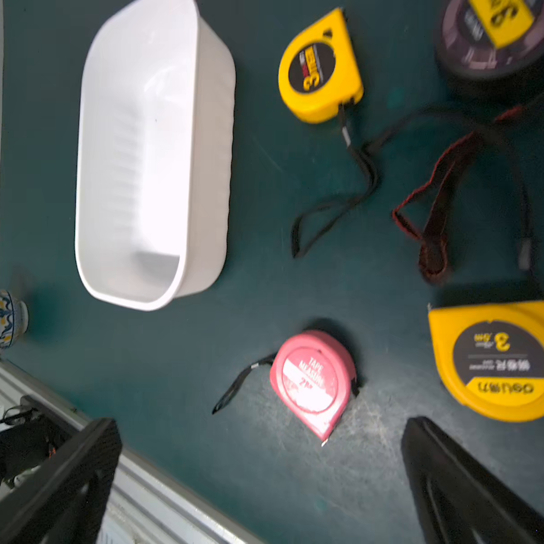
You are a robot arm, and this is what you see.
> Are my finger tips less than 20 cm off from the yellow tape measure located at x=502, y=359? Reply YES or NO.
YES
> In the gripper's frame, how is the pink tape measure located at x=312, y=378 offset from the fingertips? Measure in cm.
4.0 to the right, 7.1 down, 9.3 forward
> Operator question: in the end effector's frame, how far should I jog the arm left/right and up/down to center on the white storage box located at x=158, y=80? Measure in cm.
11.2 to the left, 10.9 up
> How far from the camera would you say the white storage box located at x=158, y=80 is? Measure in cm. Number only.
35.2
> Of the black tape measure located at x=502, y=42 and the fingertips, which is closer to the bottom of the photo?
the fingertips
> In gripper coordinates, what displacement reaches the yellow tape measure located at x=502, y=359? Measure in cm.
12.7 to the right, 2.2 down, 5.8 forward
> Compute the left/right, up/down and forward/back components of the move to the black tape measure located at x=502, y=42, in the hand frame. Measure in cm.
12.2 to the right, 11.3 up, 11.9 forward
